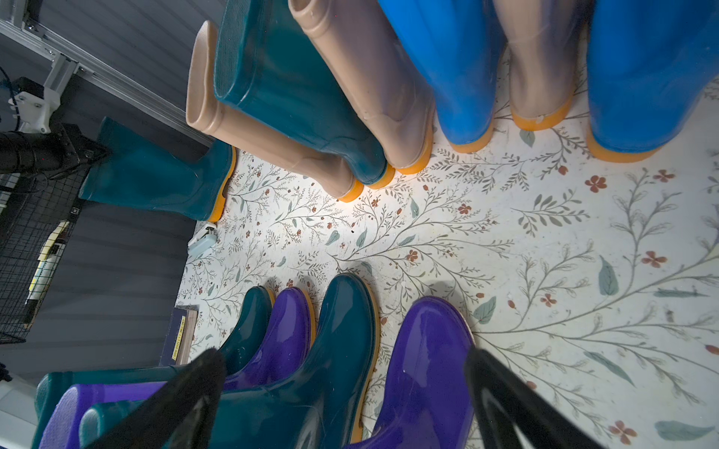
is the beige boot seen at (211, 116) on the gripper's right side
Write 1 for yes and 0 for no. 0
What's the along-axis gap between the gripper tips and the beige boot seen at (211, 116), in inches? Roughly 7.3 inches
